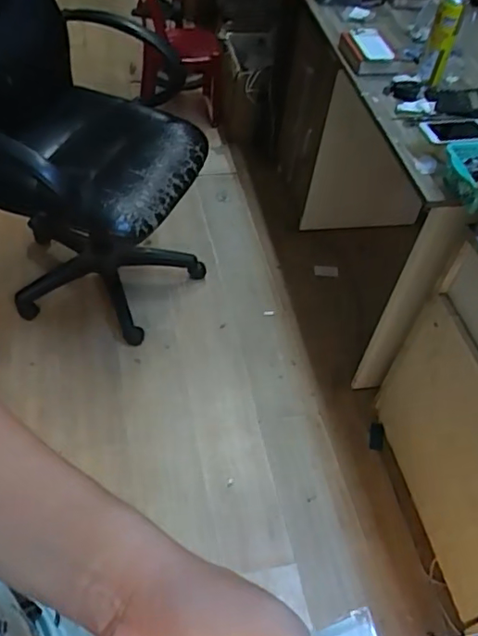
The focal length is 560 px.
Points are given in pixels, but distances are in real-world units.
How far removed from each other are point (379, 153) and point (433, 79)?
1.718 ft

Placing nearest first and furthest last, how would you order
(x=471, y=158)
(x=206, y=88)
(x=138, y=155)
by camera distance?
1. (x=471, y=158)
2. (x=138, y=155)
3. (x=206, y=88)

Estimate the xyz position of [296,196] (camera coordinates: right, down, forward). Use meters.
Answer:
(0.209, -0.439, 2.046)

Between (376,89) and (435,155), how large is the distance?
268 millimetres

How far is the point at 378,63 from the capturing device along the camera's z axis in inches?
54.40

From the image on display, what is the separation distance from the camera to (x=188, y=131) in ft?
5.134

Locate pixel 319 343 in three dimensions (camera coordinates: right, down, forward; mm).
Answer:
(248, 81, 1740)

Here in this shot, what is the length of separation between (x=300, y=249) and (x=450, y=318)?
0.826 m

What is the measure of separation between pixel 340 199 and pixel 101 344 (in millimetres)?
973

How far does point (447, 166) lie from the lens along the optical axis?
113.2cm

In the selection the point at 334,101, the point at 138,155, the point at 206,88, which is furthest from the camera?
the point at 206,88

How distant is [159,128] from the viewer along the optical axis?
157.1cm

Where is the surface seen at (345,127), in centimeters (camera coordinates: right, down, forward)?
(33.6, -60.5, 180.4)

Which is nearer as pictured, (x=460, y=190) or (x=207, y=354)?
(x=460, y=190)

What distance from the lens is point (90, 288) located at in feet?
5.763

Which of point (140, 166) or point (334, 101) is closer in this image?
point (140, 166)

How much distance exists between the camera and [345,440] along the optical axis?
5.158 ft

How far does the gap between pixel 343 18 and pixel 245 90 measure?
0.640 meters

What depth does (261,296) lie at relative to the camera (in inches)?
73.51

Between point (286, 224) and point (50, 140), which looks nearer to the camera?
point (50, 140)

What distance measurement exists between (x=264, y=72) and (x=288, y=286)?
2.685 feet

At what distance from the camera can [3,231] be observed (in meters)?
1.835

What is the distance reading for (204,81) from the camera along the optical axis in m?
2.342
